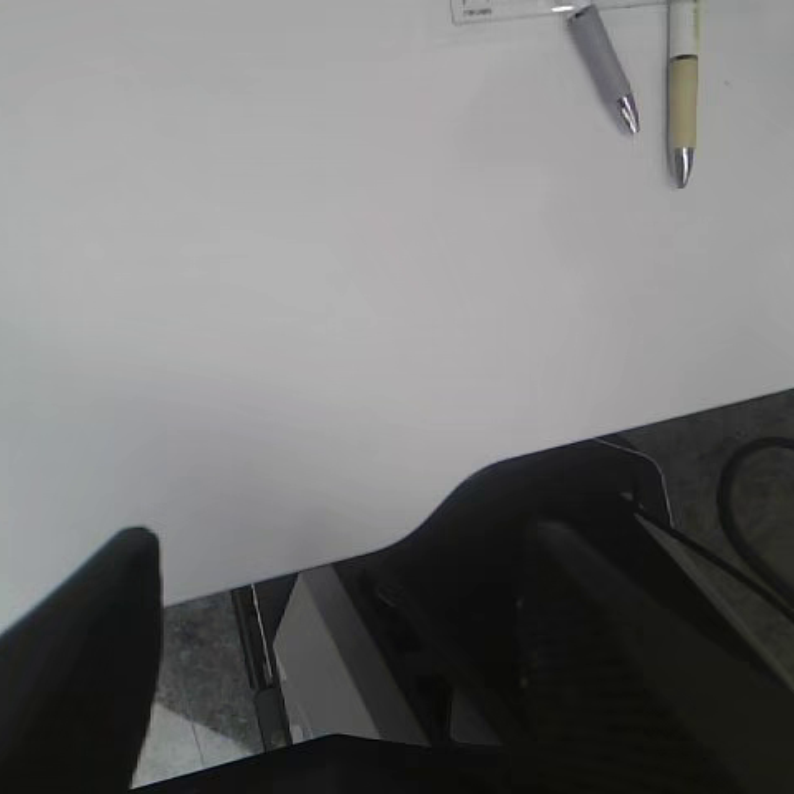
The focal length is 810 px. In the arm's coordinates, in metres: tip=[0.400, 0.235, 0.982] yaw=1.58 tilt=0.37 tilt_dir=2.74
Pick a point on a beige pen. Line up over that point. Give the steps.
Beige pen: at (680, 128)
Going straight down, the gripper lands at: (255, 431)
Gap right in the image ~ 0.181 m
Gap up in the image ~ 0.128 m
Image right, in the arm's axes = (cos(yaw), sin(yaw)) = (cos(1.58), sin(1.58)) = (-0.009, 1.000)
Image up, in the arm's axes = (-sin(yaw), cos(yaw)) = (-1.000, -0.009)
Move = gap right * image right + gap up * image up = 0.181 * (-0.009, 1.000) + 0.128 * (-1.000, -0.009) = (-0.130, 0.180) m
Goal = tip + move = (0.400, 0.235) + (-0.130, 0.180) = (0.270, 0.415) m
Distance to move = sqrt((-0.130)**2 + 0.180**2) = 0.222 m
Lined up before moving (within 0.02 m)? 0.222 >= 0.02, so no
